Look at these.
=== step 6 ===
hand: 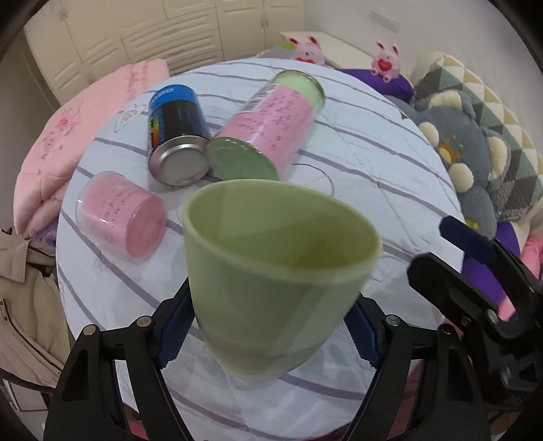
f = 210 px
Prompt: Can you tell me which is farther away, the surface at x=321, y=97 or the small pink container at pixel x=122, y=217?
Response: the surface at x=321, y=97

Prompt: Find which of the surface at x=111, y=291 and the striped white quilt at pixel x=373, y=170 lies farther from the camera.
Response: the striped white quilt at pixel x=373, y=170

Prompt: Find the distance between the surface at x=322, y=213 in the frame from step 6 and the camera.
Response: approximately 10.6 cm

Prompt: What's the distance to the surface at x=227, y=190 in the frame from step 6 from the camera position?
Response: approximately 9.7 cm

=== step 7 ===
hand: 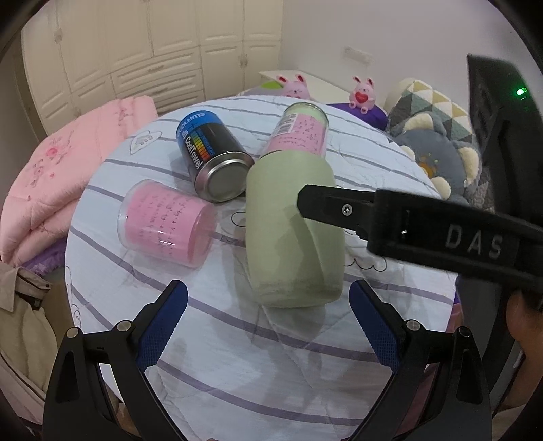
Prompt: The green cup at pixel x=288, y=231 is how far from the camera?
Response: approximately 12.9 cm

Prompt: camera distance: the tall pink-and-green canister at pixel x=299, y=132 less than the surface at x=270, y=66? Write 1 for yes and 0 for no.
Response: 1

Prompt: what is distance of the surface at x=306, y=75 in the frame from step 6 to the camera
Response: approximately 18.3 cm

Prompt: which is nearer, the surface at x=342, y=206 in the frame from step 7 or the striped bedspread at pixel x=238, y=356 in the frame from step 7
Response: the surface at x=342, y=206 in the frame from step 7

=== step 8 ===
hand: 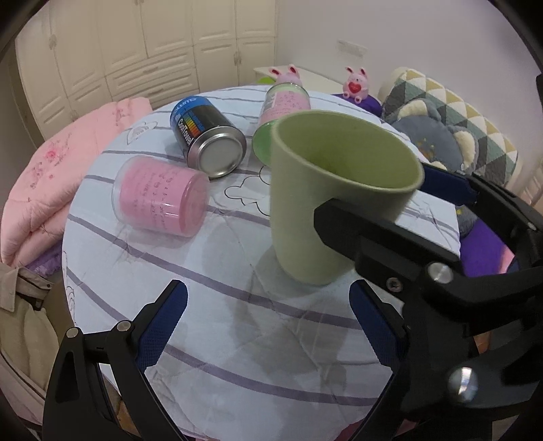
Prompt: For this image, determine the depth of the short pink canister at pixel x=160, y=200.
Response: approximately 14.0 cm

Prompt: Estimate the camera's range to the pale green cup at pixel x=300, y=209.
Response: approximately 8.8 cm

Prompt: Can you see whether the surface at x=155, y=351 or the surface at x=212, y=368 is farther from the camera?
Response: the surface at x=212, y=368

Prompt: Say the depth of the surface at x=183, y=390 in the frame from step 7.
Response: approximately 10.8 cm

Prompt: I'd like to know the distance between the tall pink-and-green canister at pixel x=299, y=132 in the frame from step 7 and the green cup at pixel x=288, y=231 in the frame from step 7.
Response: approximately 11.8 cm

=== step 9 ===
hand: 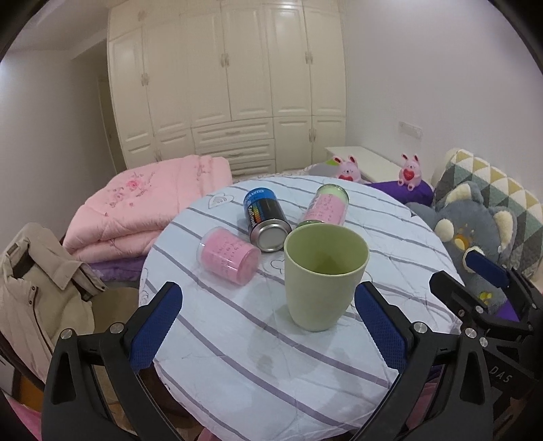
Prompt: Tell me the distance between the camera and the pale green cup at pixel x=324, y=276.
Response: approximately 15.3 cm

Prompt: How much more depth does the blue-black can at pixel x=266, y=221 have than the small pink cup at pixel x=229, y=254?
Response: approximately 4.4 cm

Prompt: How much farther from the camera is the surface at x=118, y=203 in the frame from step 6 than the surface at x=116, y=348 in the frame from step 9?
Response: 8.0 cm

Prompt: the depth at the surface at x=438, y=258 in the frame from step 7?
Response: approximately 4.8 cm

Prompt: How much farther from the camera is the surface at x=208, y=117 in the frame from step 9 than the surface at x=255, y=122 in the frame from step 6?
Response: 160.6 cm

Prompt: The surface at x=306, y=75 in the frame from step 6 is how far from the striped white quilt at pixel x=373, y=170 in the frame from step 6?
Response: approximately 12.6 cm

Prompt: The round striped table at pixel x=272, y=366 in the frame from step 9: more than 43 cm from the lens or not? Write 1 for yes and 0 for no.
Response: 0

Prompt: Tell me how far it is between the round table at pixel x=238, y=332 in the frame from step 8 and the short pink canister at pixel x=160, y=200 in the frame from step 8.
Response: approximately 10.9 cm

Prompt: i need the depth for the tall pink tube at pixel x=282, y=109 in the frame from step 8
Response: approximately 19.0 cm

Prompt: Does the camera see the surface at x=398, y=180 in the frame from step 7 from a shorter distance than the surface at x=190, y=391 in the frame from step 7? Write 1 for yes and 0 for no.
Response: 0

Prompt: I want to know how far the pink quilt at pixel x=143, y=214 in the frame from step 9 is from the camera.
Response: approximately 78.9 cm

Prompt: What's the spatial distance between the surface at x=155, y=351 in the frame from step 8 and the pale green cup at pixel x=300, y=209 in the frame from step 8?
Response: approximately 8.7 cm

